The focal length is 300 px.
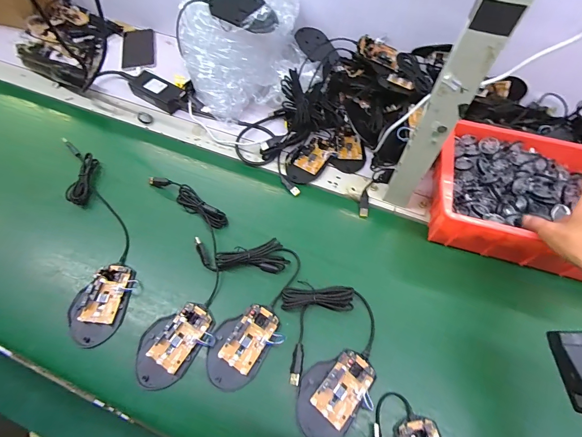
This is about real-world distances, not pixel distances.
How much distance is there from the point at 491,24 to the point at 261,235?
1.190 ft

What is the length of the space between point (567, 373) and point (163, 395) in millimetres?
427

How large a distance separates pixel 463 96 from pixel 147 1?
2.631 feet

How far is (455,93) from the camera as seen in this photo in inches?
12.45

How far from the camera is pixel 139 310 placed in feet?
1.376

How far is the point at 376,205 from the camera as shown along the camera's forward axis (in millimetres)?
506

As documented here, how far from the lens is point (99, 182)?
0.537 meters

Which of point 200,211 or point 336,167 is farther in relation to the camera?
point 336,167

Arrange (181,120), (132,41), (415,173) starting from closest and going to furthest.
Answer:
(415,173) < (181,120) < (132,41)

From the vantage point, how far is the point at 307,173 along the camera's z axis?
1.762 feet

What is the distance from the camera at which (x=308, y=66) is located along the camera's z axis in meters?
0.546

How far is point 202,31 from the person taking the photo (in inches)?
19.45

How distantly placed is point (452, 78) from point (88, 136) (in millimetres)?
874

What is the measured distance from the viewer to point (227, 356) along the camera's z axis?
0.382 metres

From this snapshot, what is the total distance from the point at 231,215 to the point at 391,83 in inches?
13.72

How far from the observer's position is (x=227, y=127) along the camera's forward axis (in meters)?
0.589

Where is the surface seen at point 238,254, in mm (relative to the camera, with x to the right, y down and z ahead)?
(-76, 53, 439)

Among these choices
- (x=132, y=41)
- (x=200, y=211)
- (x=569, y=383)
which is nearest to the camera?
(x=569, y=383)

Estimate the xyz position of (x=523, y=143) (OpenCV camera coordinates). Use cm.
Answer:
(37.2, -12.0, 48.3)

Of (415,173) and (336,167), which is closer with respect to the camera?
(415,173)

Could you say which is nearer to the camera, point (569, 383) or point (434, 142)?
point (569, 383)

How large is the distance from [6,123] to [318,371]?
1.113 metres

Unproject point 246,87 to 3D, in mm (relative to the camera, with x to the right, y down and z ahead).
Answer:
(-87, -252, 581)
